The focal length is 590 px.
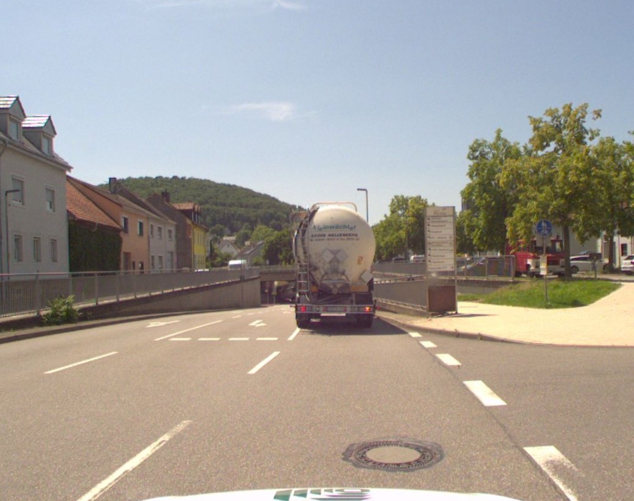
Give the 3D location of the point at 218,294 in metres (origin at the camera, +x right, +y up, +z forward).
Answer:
(-8.55, -3.82, 51.06)

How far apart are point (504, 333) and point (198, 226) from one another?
6927 centimetres

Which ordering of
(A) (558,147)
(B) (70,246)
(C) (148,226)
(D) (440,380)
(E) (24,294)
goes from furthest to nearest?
(C) (148,226) > (B) (70,246) > (A) (558,147) > (E) (24,294) > (D) (440,380)

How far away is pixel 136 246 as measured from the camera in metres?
51.7

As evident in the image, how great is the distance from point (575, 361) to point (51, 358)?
9403mm

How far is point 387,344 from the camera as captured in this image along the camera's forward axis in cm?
1331

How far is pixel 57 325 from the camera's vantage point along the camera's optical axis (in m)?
19.2

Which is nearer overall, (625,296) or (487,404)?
(487,404)

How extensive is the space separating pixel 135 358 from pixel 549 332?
916 cm

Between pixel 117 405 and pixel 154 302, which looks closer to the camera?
pixel 117 405

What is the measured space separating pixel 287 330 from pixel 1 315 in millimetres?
8152

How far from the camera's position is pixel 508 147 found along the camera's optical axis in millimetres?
37874

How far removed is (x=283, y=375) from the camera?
881 centimetres

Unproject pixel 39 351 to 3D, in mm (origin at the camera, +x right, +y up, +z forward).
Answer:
(-6058, -2185, 12815)

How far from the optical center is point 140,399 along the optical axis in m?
7.15

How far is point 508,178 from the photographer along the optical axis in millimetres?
30521

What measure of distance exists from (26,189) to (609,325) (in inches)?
1100

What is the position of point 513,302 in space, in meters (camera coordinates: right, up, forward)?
(8.04, -2.11, 24.20)

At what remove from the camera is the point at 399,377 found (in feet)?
27.3

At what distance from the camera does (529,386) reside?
23.9ft

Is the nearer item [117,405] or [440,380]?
[117,405]

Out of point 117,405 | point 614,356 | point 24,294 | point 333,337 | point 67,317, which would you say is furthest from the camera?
point 67,317

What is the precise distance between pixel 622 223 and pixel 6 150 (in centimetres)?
4072
